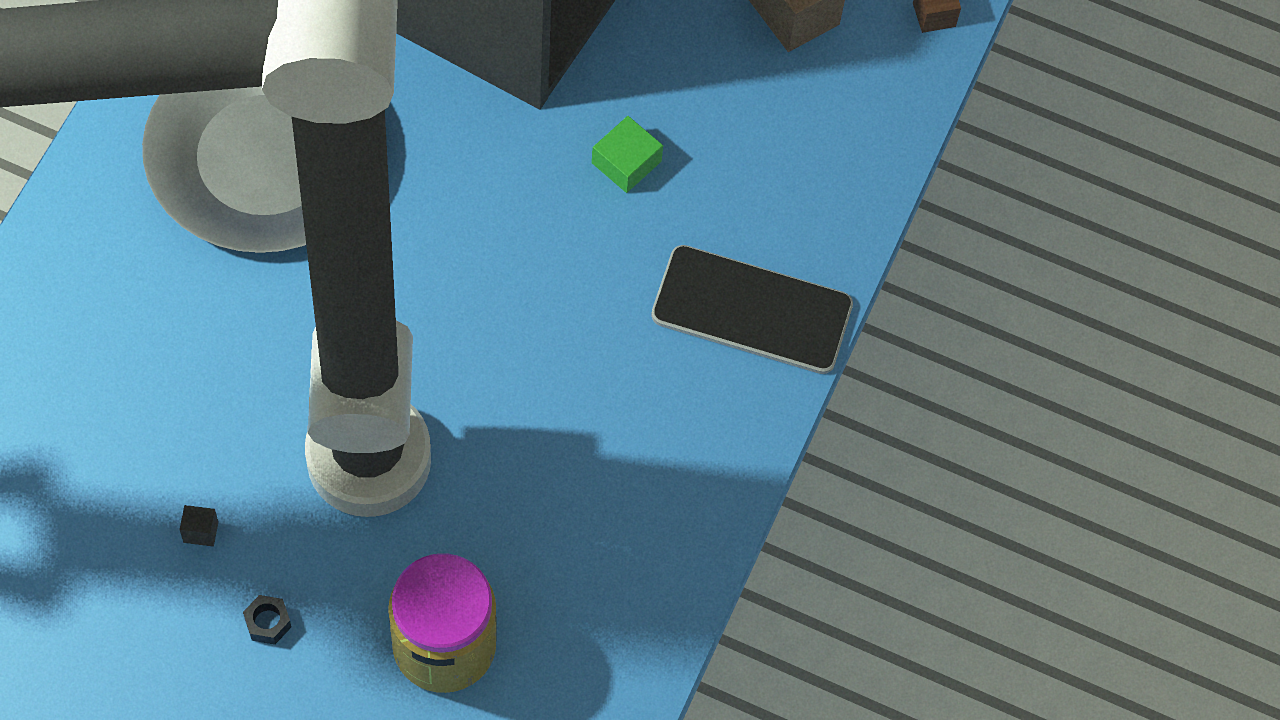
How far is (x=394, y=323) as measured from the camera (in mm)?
1923

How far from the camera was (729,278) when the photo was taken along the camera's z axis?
2242 mm

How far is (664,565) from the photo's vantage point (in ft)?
7.031

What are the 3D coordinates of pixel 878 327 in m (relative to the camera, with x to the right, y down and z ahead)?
(0.274, -0.037, 3.118)

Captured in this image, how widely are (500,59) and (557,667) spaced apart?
0.519 metres

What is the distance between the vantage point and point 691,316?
2.226m

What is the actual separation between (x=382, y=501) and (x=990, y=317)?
46.75 inches

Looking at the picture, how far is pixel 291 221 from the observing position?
2243mm

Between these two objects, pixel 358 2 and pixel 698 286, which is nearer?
pixel 358 2

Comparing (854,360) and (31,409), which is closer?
(31,409)

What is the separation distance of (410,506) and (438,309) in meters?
0.174

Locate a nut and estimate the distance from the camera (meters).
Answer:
[261, 607], 2.102 meters

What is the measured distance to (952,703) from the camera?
115.55 inches

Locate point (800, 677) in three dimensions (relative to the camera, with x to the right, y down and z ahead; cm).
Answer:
(17.4, 34.3, 293.9)

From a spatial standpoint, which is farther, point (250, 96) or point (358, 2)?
point (250, 96)

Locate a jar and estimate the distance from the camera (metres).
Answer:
(443, 623), 2.002 metres

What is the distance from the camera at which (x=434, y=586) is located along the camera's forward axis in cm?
201.4

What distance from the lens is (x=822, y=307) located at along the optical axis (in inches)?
87.98

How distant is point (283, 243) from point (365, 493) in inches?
9.37
